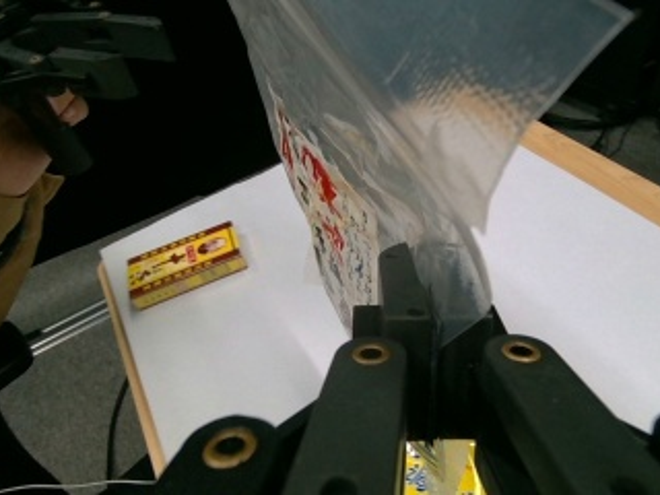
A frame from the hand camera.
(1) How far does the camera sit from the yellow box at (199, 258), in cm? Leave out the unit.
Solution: 47.7
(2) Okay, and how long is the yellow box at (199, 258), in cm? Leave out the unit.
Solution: 12.1
